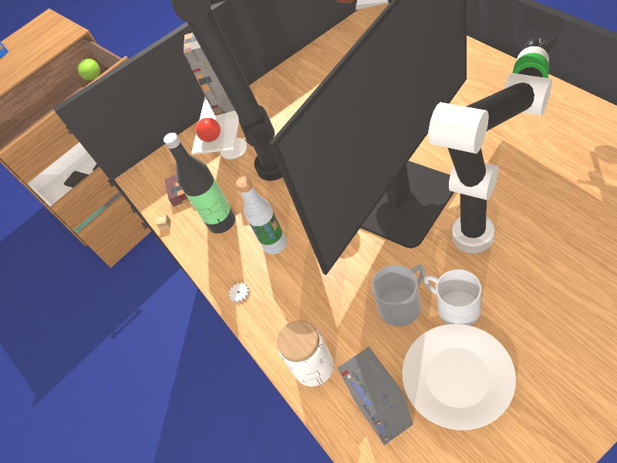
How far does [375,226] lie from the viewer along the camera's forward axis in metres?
1.266

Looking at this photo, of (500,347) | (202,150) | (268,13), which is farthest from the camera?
(268,13)

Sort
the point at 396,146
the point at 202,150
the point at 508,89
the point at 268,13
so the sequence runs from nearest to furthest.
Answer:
the point at 508,89
the point at 396,146
the point at 202,150
the point at 268,13

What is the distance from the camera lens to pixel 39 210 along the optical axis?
2.585 metres

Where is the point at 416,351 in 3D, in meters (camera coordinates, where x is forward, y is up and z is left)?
(1.069, -0.232, -0.209)

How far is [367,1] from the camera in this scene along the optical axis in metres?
1.162

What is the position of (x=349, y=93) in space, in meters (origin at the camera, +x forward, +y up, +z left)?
(0.908, 0.226, -0.068)

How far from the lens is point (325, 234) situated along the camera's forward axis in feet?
3.342

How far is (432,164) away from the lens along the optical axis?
1.343m

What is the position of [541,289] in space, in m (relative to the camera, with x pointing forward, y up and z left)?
(1.097, -0.116, -0.461)

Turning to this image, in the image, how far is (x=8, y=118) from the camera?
6.376ft

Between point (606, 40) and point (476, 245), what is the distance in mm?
553

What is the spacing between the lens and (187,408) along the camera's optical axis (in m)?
1.842

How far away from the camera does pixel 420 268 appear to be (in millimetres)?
1103

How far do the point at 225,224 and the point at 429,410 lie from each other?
65.2 cm

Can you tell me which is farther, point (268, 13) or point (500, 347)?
point (268, 13)

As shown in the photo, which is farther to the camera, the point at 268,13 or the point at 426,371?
the point at 268,13

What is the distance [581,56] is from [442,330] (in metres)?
0.753

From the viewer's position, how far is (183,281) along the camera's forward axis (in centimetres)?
215.0

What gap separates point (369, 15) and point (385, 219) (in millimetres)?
812

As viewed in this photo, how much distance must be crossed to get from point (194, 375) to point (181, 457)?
27.0 cm

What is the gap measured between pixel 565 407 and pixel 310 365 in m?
0.451
